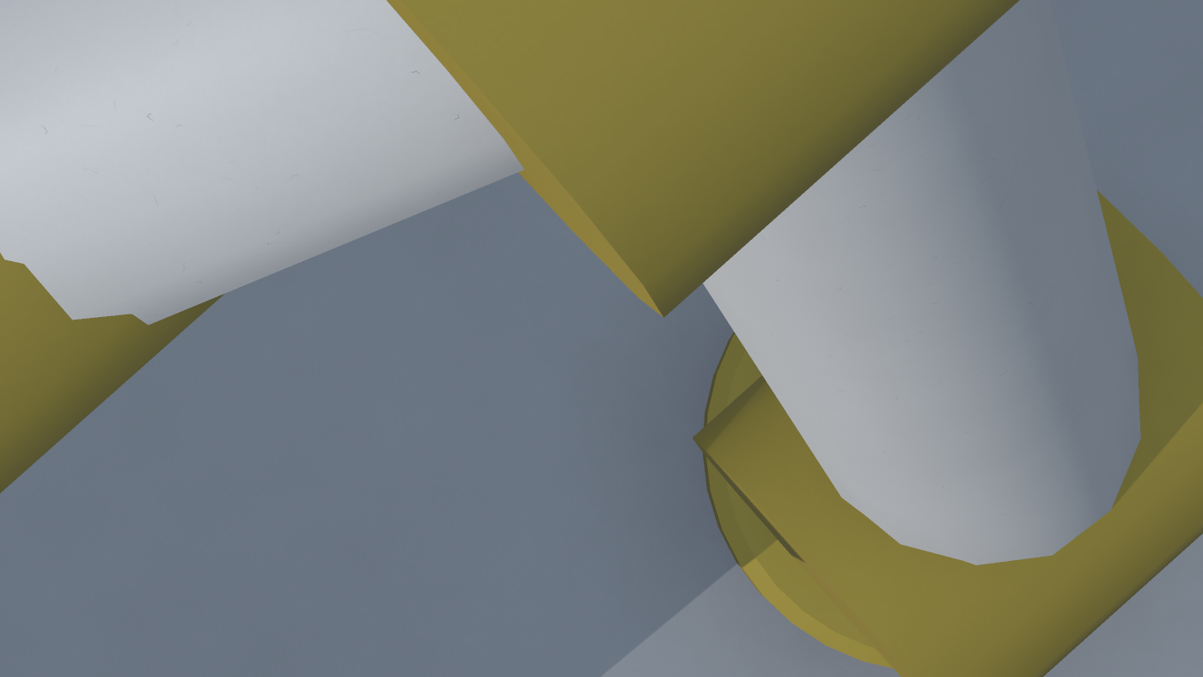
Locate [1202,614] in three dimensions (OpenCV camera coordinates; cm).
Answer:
(15.3, 7.0, 88.9)

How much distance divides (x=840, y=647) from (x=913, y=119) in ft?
1.380

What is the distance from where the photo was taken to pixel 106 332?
17.55 inches

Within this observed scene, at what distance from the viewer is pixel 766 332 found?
54.3cm

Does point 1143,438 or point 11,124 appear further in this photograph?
point 1143,438

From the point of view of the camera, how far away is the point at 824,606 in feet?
2.803

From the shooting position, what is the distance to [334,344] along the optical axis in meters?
0.891

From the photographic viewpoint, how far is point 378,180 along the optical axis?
0.422 meters

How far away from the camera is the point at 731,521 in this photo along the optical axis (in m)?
0.856

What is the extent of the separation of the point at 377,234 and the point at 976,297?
38.4 centimetres

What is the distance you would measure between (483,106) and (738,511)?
0.464 meters

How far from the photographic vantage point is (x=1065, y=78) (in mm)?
523

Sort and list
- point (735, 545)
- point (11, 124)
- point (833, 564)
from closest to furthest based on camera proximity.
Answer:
point (11, 124) → point (833, 564) → point (735, 545)

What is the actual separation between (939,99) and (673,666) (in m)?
0.454

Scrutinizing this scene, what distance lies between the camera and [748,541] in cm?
85.5

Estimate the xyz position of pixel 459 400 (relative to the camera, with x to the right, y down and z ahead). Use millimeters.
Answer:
(-36, 16, 891)

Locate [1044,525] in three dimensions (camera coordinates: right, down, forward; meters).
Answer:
(0.084, 0.036, 0.667)

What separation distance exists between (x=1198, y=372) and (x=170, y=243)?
310 millimetres

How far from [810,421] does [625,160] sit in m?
0.229

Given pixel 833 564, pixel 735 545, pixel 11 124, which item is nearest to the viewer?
pixel 11 124

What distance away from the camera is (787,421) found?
70.2 cm

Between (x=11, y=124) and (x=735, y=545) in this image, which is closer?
(x=11, y=124)

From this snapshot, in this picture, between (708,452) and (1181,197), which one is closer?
(708,452)
